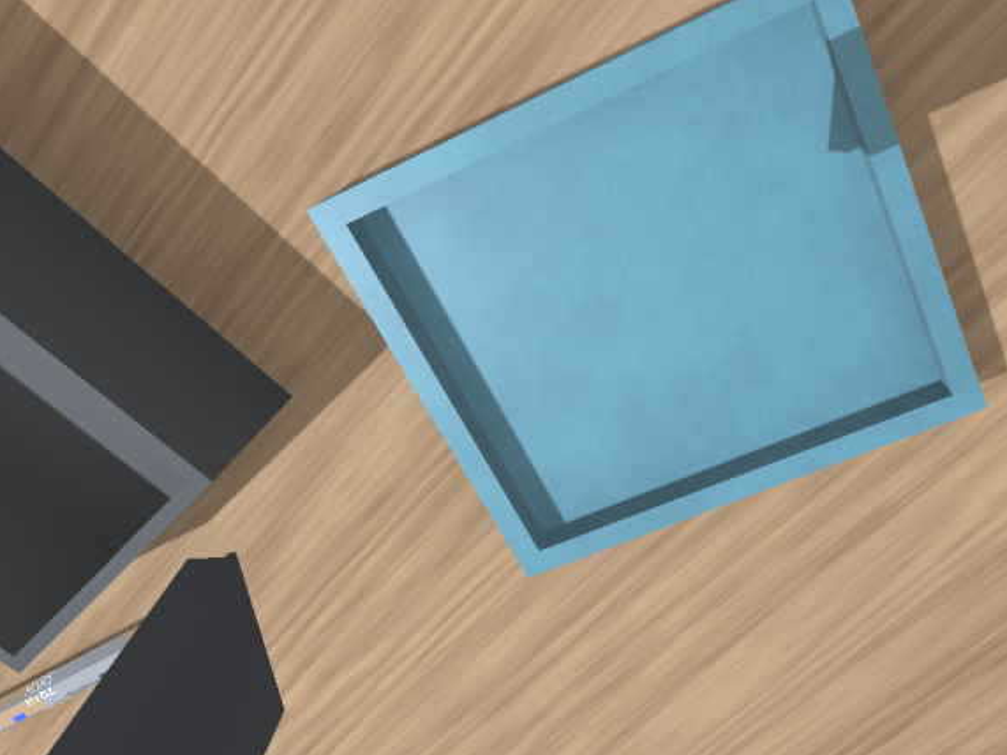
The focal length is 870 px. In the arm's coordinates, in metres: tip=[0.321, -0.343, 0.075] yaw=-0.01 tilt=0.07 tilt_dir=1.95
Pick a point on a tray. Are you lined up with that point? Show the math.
Tray: at (665, 277)
Where the gripper would land: (659, 294)
Gap right in the image ≈ 0.002 m
Gap up in the image ≈ 0.004 m
Image right, in the arm's axes = (cos(yaw), sin(yaw)) = (cos(-0.01), sin(-0.01)) = (1.000, -0.010)
Image up, in the arm's axes = (-sin(yaw), cos(yaw)) = (0.010, 1.000)
Move = gap right × image right + gap up × image up = 0.002 × (1.000, -0.010) + 0.004 × (0.010, 1.000) = (0.002, 0.004) m
New position = tip + move = (0.321, -0.343) + (0.002, 0.004) = (0.323, -0.339) m
Distance to move = √(0.002² + 0.004²) = 0.004 m
Lined up (within 0.02 m)? 0.004 < 0.02, so yes
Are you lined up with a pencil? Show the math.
Pencil: at (59, 685)
Where the gripper would land: (659, 294)
Gap right in the image ≈ -0.180 m
Gap up in the image ≈ -0.113 m
Image right, in the arm's axes = (cos(yaw), sin(yaw)) = (cos(-0.01), sin(-0.01)) = (1.000, -0.010)
Image up, in the arm's axes = (-sin(yaw), cos(yaw)) = (0.010, 1.000)
Move = gap right × image right + gap up × image up = -0.180 × (1.000, -0.010) + (-0.113) × (0.010, 1.000) = (-0.181, -0.111) m
New position = tip + move = (0.321, -0.343) + (-0.181, -0.111) = (0.140, -0.454) m
Distance to move = √((-0.181)² + (-0.111)²) = 0.212 m
Lined up (within 0.02 m)? 0.212 ≥ 0.02, so no
